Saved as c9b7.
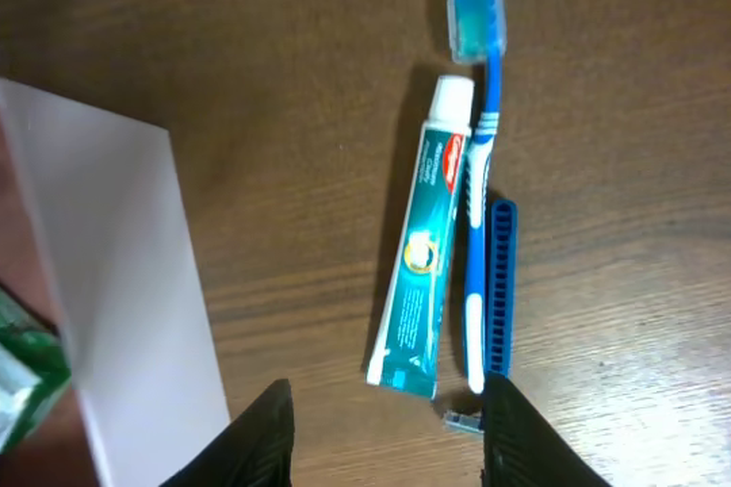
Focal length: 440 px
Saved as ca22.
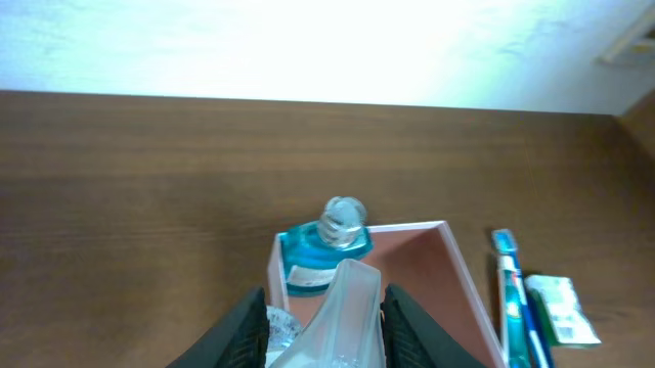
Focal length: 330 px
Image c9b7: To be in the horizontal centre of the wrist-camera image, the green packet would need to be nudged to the right.
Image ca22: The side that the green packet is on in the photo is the right.
